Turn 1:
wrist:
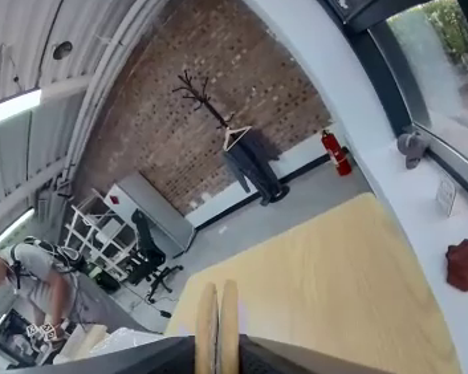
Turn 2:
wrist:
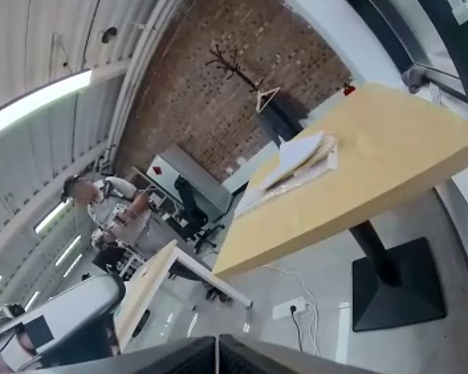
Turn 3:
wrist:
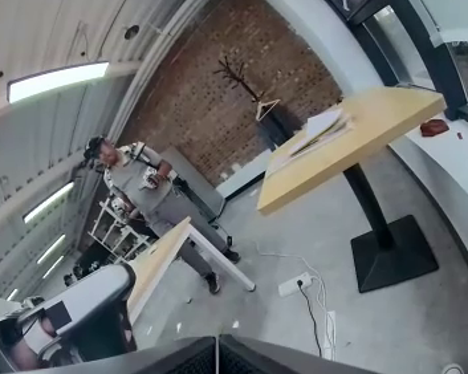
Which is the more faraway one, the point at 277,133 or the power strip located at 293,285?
the point at 277,133
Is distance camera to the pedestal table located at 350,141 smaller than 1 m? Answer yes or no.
yes
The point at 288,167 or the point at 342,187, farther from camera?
the point at 342,187
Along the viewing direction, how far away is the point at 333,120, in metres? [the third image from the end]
~2.16 m
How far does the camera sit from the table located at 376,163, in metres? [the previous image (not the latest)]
~0.33 m
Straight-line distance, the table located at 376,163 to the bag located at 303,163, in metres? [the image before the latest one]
~0.20 m
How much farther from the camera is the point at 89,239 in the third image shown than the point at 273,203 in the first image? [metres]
2.59 m
